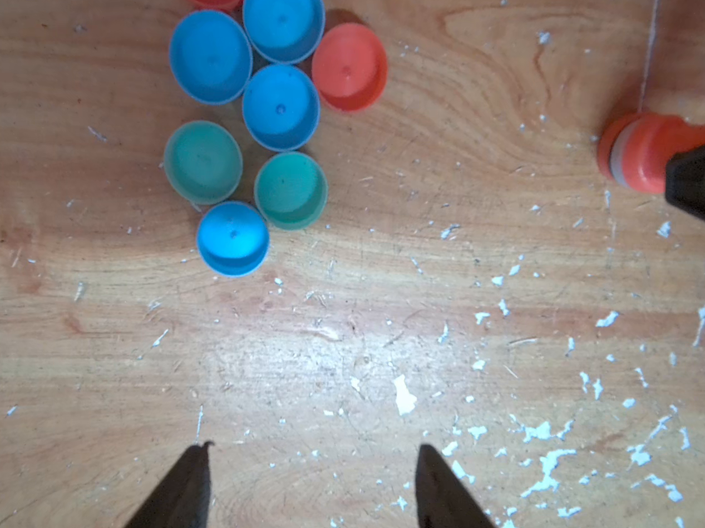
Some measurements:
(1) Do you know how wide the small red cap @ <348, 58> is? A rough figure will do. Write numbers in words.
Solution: Three centimetres.
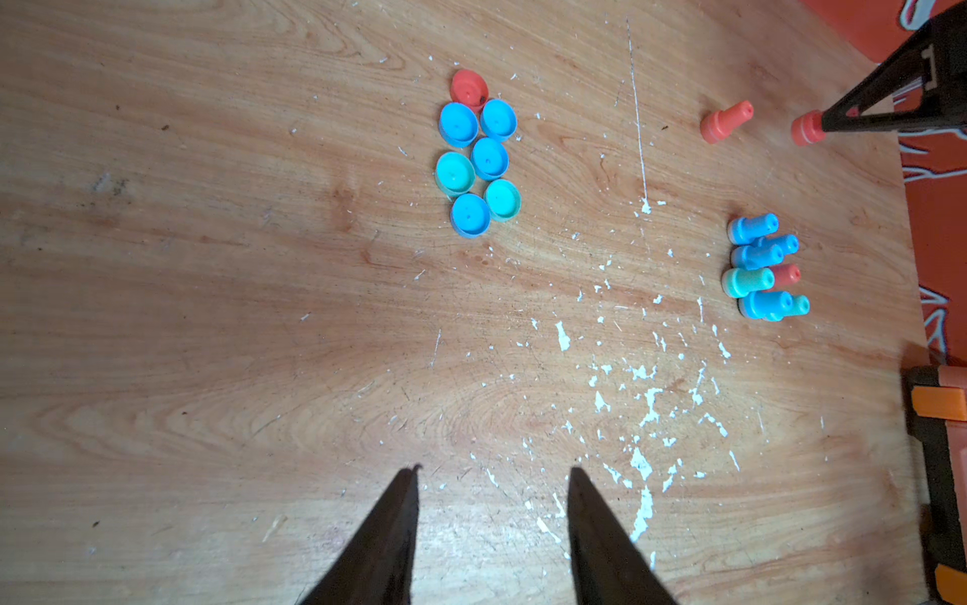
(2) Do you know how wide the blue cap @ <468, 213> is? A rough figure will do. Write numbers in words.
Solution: Three centimetres.
